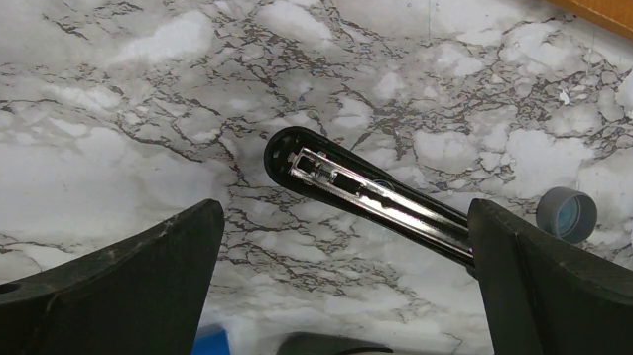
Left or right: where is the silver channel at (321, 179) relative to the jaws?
Left.
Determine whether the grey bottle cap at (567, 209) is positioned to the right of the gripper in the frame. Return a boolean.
True
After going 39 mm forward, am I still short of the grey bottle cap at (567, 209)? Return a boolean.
True
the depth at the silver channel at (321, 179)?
201 mm.
